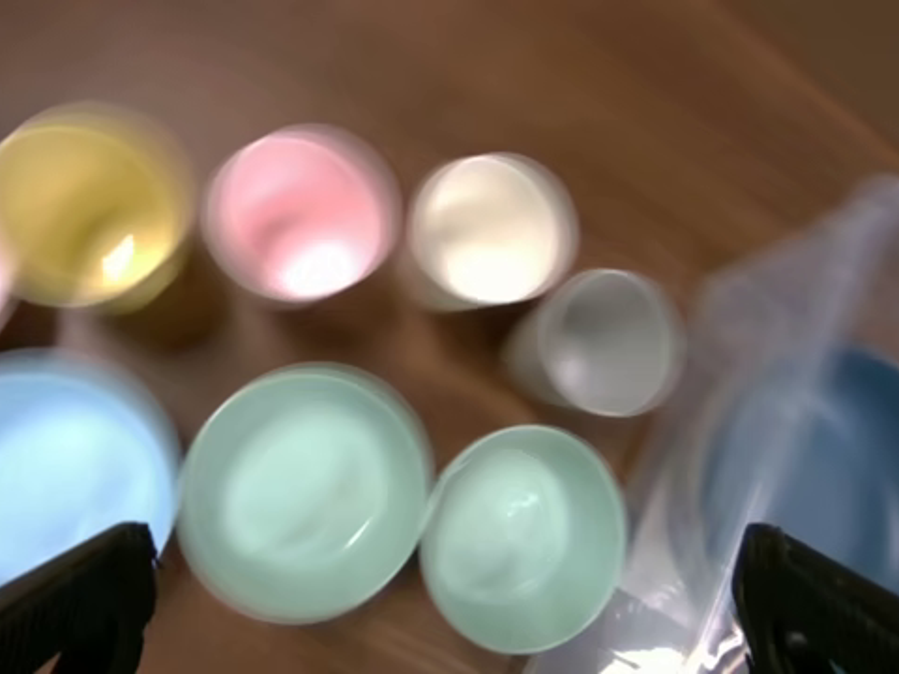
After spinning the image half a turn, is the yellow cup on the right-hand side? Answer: Yes
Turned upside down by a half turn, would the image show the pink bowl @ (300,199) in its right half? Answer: Yes
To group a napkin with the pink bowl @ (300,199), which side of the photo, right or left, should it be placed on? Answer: Left
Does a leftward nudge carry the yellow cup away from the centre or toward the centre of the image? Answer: Away from the centre
